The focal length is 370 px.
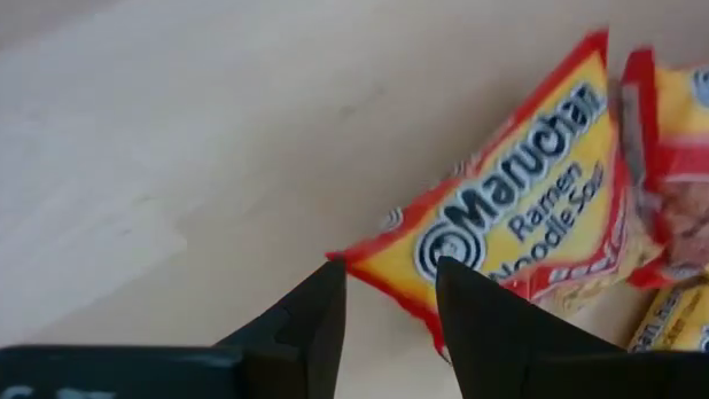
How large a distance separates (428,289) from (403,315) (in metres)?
0.062

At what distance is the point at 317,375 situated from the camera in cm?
6.7

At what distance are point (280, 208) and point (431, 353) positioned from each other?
0.107 metres

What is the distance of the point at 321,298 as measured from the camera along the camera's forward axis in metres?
0.076

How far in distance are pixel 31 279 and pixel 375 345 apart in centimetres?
14.6

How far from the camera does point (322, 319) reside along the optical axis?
0.224 ft

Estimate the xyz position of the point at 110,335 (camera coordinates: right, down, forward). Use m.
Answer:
(-0.101, 0.056, 0.151)

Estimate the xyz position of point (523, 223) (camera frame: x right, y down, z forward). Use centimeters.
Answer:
(5.7, 0.8, 12.5)

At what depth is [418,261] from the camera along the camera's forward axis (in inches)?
4.76

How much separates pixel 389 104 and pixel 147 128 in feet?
0.325

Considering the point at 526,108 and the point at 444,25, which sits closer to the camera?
the point at 526,108

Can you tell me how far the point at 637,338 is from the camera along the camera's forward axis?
0.207 m

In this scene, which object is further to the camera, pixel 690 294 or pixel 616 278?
pixel 690 294

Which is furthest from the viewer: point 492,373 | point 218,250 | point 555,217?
point 218,250

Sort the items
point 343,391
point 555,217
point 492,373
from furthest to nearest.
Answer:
1. point 343,391
2. point 555,217
3. point 492,373

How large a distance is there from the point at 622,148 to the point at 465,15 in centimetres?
10.7

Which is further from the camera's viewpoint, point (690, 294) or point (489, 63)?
point (690, 294)

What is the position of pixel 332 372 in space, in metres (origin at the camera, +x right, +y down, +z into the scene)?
(-0.005, 0.038, 0.081)

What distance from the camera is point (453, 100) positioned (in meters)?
0.171

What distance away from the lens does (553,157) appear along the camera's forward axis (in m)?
0.129

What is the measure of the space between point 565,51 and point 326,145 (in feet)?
0.416

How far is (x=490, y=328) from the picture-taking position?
7.1 cm

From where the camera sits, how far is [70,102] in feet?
0.448
